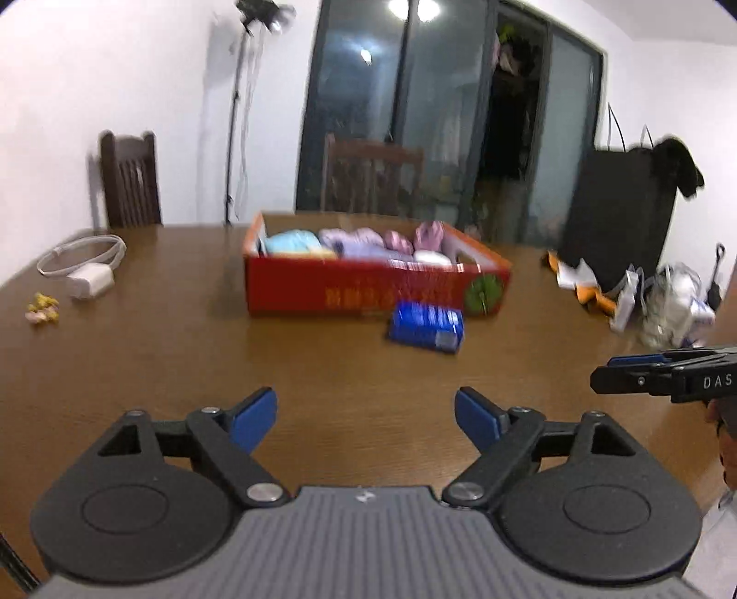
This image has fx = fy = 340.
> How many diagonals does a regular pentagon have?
Five diagonals
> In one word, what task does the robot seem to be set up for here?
Packing
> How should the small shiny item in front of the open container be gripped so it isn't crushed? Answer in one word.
Gently
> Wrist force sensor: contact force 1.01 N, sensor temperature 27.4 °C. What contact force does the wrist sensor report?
The wrist sensor reports a contact force of 1.01 N.
> depth check: the surface at (214, 258) beyond the red box near (369, 290)?
yes
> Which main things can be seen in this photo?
Table, red box, blue packet, chairs, lamp, white cable, grippers
